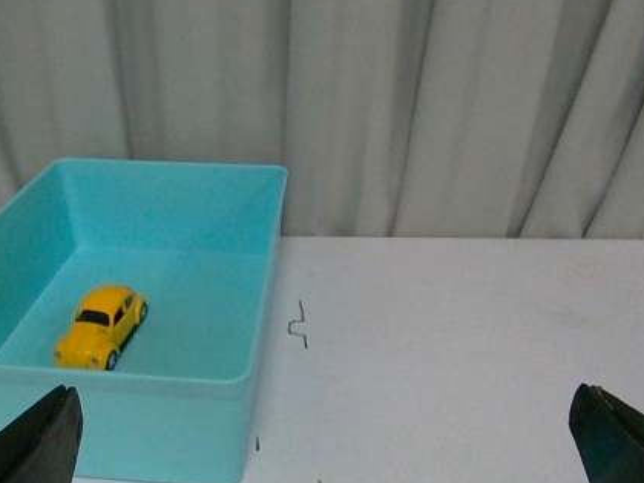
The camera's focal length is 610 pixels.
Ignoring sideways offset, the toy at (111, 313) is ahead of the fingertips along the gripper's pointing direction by twelve inches.
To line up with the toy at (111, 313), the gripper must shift left.
